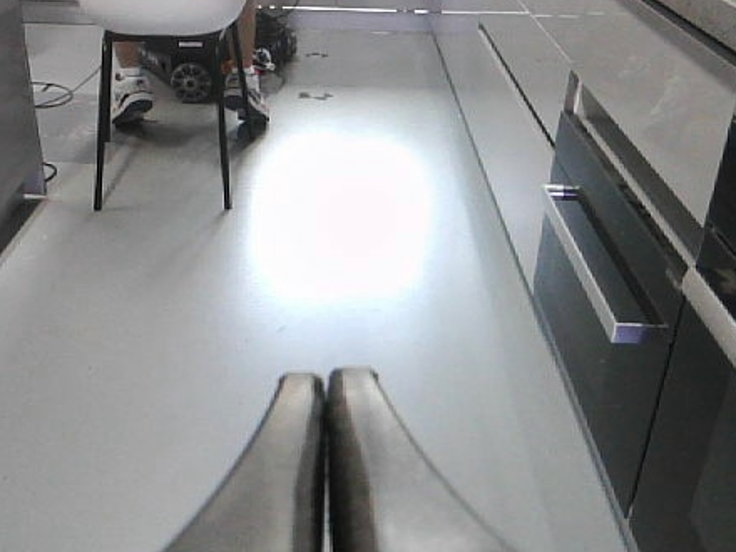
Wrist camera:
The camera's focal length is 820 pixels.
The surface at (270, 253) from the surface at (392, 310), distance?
0.37 m.
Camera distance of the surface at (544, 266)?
1.66 m.
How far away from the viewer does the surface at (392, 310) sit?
1.83 m.
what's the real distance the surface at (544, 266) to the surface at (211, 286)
0.73 m.
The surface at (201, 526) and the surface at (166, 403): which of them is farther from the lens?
The surface at (166, 403).
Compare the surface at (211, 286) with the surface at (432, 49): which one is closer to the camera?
The surface at (211, 286).
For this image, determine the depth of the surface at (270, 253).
2.01 m.
